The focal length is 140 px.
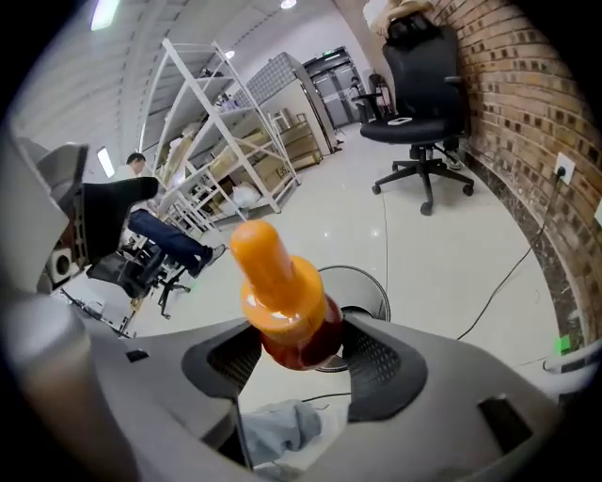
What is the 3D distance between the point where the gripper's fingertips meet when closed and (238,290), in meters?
0.873

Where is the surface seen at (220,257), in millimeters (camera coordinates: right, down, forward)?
(-788, 126, 1253)

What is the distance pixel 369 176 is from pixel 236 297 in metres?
1.416

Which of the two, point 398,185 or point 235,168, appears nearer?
point 398,185

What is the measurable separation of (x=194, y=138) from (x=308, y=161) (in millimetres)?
1547

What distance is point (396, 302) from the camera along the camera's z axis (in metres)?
0.449

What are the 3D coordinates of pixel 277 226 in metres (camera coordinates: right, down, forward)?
(-0.216, -0.152, 1.188)

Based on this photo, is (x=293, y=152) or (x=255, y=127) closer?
(x=255, y=127)

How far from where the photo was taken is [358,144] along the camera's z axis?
197.6cm

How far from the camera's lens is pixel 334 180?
1.352 meters

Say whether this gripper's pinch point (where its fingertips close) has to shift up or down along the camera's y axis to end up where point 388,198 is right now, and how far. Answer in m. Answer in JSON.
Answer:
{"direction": "up", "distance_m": 0.361}

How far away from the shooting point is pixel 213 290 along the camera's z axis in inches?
37.62

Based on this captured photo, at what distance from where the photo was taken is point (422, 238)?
0.554 meters

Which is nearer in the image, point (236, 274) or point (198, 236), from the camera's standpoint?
point (236, 274)

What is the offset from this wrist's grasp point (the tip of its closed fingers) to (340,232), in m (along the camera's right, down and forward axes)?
(0.229, -0.120, 0.714)

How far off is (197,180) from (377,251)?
1613mm

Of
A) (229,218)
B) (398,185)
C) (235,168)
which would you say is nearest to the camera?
(398,185)

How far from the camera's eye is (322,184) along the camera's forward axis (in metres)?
1.387

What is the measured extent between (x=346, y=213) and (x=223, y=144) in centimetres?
180.3

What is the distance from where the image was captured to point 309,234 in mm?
924

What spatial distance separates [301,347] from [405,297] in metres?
0.558

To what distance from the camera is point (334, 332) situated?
0.233 ft

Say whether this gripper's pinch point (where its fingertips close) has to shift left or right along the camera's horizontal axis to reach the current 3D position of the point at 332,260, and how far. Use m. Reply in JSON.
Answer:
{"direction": "right", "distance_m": 0.160}

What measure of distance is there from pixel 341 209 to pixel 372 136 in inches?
19.45

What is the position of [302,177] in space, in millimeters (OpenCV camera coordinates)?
(-1, -909, 1822)

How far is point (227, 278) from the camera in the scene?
98.0 centimetres

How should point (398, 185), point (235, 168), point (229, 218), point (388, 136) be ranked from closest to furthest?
point (388, 136) → point (398, 185) → point (235, 168) → point (229, 218)
